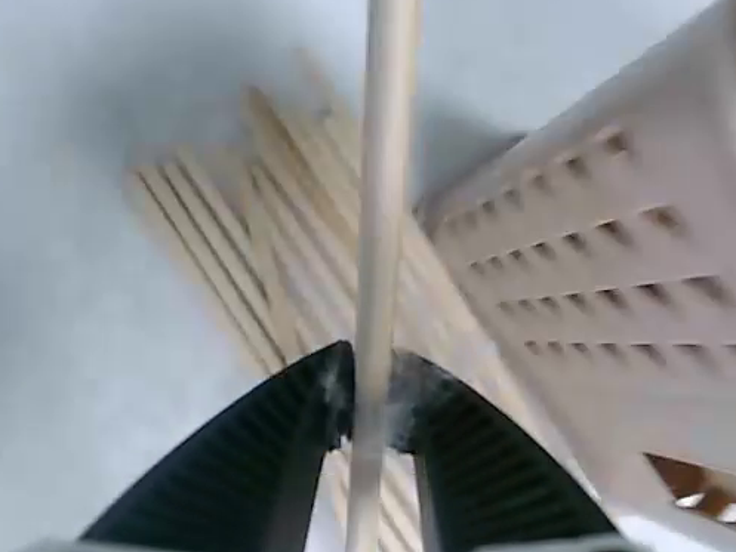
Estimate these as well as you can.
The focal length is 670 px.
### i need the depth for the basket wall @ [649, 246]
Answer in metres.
~0.130 metres.

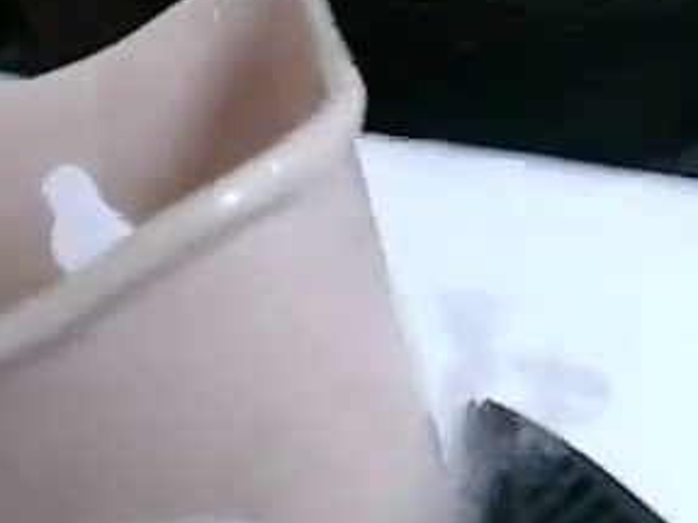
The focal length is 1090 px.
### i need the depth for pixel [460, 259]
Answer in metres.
~0.382 metres.

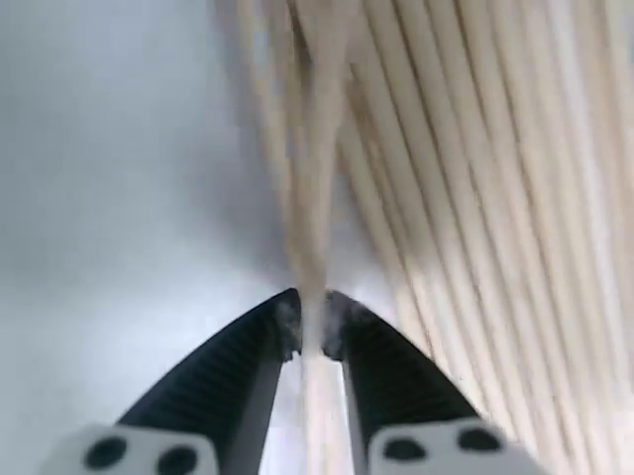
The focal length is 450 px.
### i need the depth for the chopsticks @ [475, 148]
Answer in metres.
~0.114 metres.

